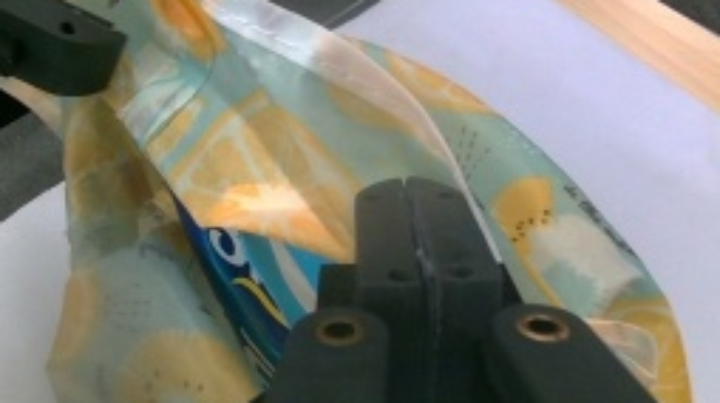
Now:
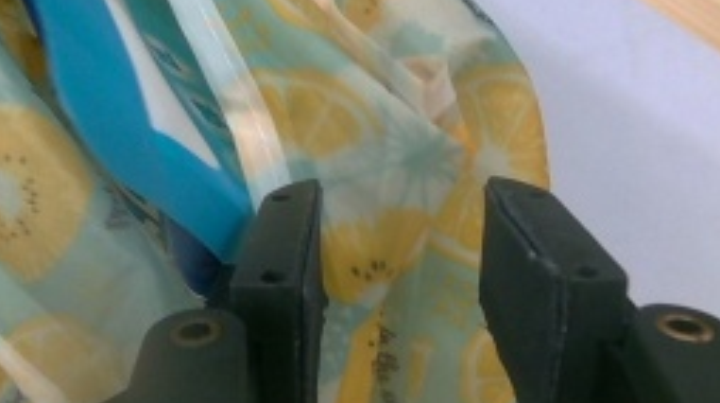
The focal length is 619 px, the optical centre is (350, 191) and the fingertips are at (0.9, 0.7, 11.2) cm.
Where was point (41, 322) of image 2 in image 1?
out of view
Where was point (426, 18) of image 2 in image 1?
[576, 258]
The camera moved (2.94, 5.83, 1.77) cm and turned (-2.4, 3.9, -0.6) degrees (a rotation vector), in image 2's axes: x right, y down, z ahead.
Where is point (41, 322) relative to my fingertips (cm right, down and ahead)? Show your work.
Match in image 1: out of view, so can't triangulate
Depth ≈ 15.9 cm
Right of the camera = (x − centre x) × depth / focal length = (41 − 350) × 15.9 / 619 = -7.9 cm
Down from the camera = (y − centre y) × depth / focal length = (322 − 191) × 15.9 / 619 = 3.4 cm
From the fingertips = (right, down, depth) − fingertips = (-7.9, 3.4, 15.9) − (0.9, 0.7, 11.2) = (-8.8, 2.7, 4.7) cm
If I closed now, would that point be between the fingertips? no
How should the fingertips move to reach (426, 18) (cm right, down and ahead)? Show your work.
Match in image 1: (576, 258)
Lens distortion: small
Without the rotation = (576, 258) rotated by (2.4, -3.9, 0.6) degrees = (528, 233)
Disparity in y = 233 − 18 = 215 px
Pixels from centre = 233 − 191 = 42 px
Depth = (focal length × move down − pixels from centre × move ahead) / disparity = (619 × 5.83 − 42 × 1.77) / 215 = (3608.77 − 74.34) / 215 = 3534.43 / 215 = 16.4 cm
Right of the camera = (x − centre x) × depth / focal length = (426 − 350) × 16.4 / 619 = 2.0 cm
Down from the camera = (y − centre y) × depth / focal length = (18 − 191) × 16.4 / 619 = -4.6 cm
From the fingertips = (right, down, depth) − fingertips = (2.0, -4.6, 16.4) − (0.9, 0.7, 11.2) = (1.1, -5.3, 5.2) cm
If I closed now, would that point be between the fingertips? no
